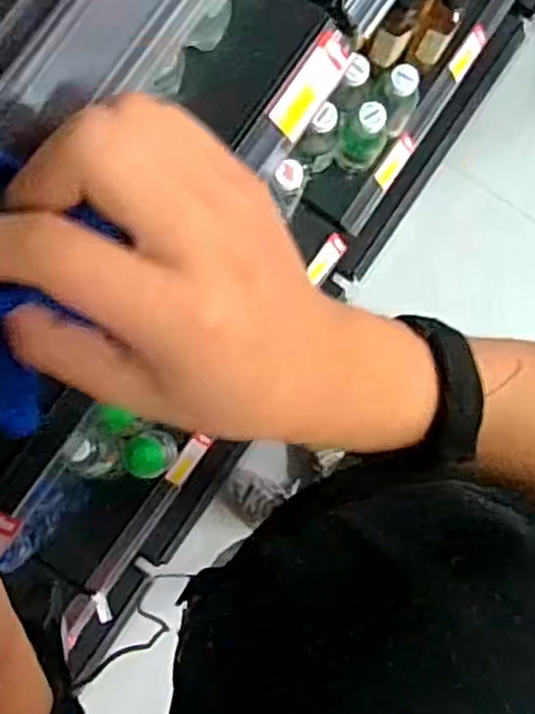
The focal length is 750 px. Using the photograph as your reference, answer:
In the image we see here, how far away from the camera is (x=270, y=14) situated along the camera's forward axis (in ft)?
2.103

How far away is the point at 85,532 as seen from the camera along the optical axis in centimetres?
112.2

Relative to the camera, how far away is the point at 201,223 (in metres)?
0.211

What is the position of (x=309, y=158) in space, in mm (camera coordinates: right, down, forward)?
(64, -302, 1125)

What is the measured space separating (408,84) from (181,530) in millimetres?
892

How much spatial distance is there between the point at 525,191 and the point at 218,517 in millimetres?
1076

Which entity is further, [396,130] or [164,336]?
[396,130]

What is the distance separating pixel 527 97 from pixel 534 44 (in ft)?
0.386

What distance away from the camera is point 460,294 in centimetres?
172.1

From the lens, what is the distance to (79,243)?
0.199 metres

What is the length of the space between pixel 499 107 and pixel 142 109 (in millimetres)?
1706

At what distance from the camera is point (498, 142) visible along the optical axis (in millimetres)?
1767

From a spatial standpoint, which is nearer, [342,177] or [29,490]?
[29,490]

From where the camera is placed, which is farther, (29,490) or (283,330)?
(29,490)

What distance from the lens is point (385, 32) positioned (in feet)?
3.562

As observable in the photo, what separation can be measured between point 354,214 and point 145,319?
1044mm

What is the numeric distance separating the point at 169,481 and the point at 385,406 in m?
0.921

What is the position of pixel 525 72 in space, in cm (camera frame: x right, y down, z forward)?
(57.8, -63.8, 166.8)

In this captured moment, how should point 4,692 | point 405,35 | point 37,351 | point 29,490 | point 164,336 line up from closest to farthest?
1. point 164,336
2. point 37,351
3. point 4,692
4. point 29,490
5. point 405,35

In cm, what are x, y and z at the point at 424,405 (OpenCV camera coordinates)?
(6.4, 2.0, 30.6)

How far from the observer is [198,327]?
0.212m

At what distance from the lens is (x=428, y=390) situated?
306 mm

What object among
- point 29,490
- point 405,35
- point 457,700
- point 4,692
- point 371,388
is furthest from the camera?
point 405,35
